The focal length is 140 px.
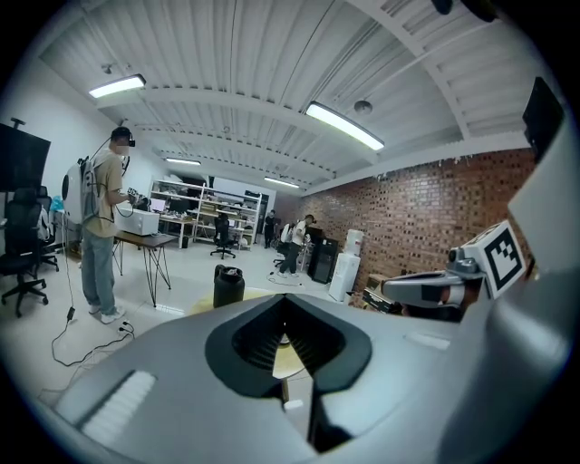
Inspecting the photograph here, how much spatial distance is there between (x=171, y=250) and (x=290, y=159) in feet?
12.428

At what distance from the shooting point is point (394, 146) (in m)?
1.844

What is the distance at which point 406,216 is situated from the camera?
1.711 meters

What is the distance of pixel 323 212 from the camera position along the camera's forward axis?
3903 millimetres

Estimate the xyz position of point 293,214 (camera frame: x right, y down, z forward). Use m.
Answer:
(0.200, -0.738, 5.921)

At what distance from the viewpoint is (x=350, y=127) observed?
138.8 centimetres

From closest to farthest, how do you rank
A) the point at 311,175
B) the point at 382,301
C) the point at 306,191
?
the point at 382,301 < the point at 311,175 < the point at 306,191

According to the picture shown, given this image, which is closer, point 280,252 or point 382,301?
point 382,301

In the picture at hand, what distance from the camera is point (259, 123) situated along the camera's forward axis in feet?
7.201

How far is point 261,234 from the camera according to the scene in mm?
5854

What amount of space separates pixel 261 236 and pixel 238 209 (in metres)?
1.609

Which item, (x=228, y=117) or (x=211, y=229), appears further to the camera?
(x=211, y=229)

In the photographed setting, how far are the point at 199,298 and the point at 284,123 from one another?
3.113 m

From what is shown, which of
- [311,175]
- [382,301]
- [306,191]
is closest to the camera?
[382,301]

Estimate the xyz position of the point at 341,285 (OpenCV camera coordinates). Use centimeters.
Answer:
(93.0, 97.0, 223.5)

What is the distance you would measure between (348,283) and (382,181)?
1.994 m

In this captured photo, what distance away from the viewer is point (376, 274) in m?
2.037

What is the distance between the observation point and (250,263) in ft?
11.178

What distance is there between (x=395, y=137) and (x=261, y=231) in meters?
5.362

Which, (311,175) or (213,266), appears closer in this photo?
(213,266)

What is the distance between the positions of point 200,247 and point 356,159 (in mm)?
4679

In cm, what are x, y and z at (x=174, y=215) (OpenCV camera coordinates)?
(-333.7, -46.8, 331.1)

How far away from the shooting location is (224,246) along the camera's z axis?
3.182 meters
